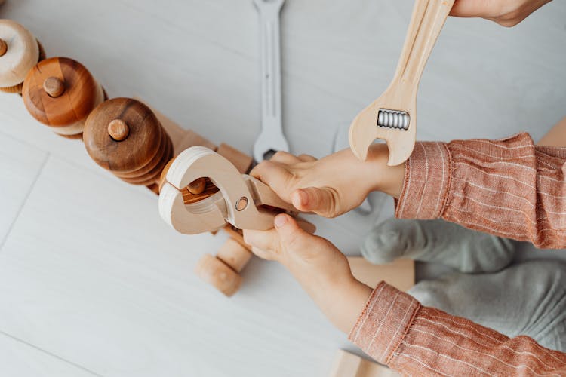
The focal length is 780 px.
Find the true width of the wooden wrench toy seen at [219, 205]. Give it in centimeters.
Close to 5.1 centimeters.
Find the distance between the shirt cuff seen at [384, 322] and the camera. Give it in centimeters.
Its depth is about 59.4 centimeters.
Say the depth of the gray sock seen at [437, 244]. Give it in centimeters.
It's roughly 76.9 centimeters from the lens.
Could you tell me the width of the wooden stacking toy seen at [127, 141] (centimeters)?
About 7.3 centimeters.
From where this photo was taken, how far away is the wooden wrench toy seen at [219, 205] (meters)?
0.546 meters.
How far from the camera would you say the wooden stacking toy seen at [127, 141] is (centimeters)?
About 61.5 centimeters from the camera.
